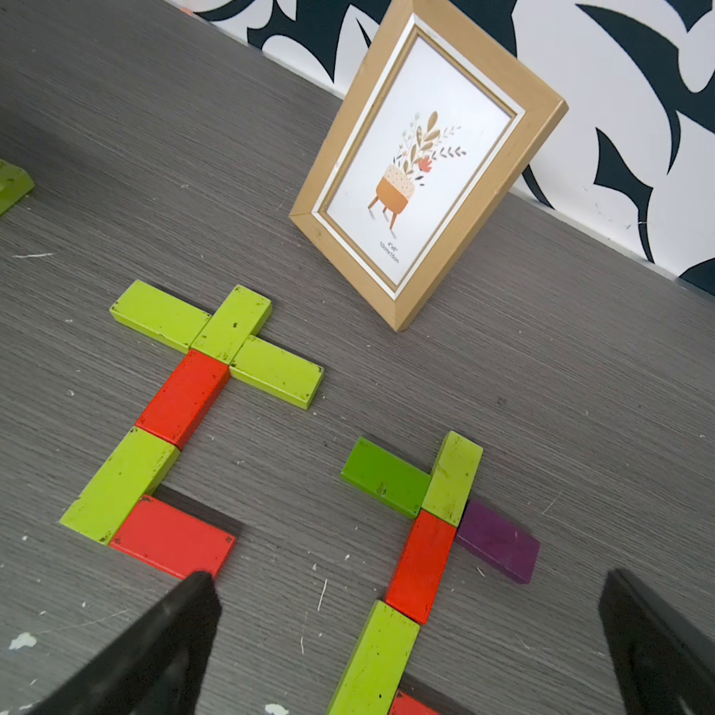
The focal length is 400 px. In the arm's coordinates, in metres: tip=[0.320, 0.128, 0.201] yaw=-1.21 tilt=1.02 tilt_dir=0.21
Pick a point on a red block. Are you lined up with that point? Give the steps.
Red block: at (165, 537)
Where the gripper would land, going straight down: (351, 607)
Offset right in the image ≈ -0.111 m
Offset up in the image ≈ 0.031 m
Image right, in the arm's axes = (cos(yaw), sin(yaw)) = (cos(-1.21), sin(-1.21)) = (0.353, -0.936)
Image up, in the arm's axes = (-sin(yaw), cos(yaw)) = (0.936, 0.353)
Move = offset right × image right + offset up × image up = -0.111 × (0.353, -0.936) + 0.031 × (0.936, 0.353) = (-0.010, 0.115) m
Target = tip + move = (0.320, 0.128) + (-0.010, 0.115) = (0.310, 0.243) m
Distance to move = √((-0.010)² + 0.115²) = 0.115 m
Lined up (within 0.02 m)? 0.115 ≥ 0.02, so no
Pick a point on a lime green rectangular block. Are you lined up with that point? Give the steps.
Lime green rectangular block: at (376, 666)
Where the gripper would land, going straight down: (351, 607)
Offset right in the image ≈ 0.016 m
Offset up in the image ≈ -0.028 m
Image right, in the arm's axes = (cos(yaw), sin(yaw)) = (cos(-1.21), sin(-1.21)) = (0.353, -0.936)
Image up, in the arm's axes = (-sin(yaw), cos(yaw)) = (0.936, 0.353)
Move = offset right × image right + offset up × image up = 0.016 × (0.353, -0.936) + (-0.028) × (0.936, 0.353) = (-0.021, -0.025) m
Target = tip + move = (0.320, 0.128) + (-0.021, -0.025) = (0.299, 0.103) m
Distance to move = √((-0.021)² + (-0.025)²) = 0.033 m
Lined up (within 0.02 m)? 0.033 ≥ 0.02, so no
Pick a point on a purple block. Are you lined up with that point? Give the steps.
Purple block: at (491, 537)
Where the gripper would land, going straight down: (351, 607)
Offset right in the image ≈ 0.093 m
Offset up in the image ≈ 0.040 m
Image right, in the arm's axes = (cos(yaw), sin(yaw)) = (cos(-1.21), sin(-1.21)) = (0.353, -0.936)
Image up, in the arm's axes = (-sin(yaw), cos(yaw)) = (0.936, 0.353)
Move = offset right × image right + offset up × image up = 0.093 × (0.353, -0.936) + 0.040 × (0.936, 0.353) = (0.070, -0.073) m
Target = tip + move = (0.320, 0.128) + (0.070, -0.073) = (0.390, 0.055) m
Distance to move = √(0.070² + (-0.073)²) = 0.101 m
Lined up (within 0.02 m)? 0.101 ≥ 0.02, so no
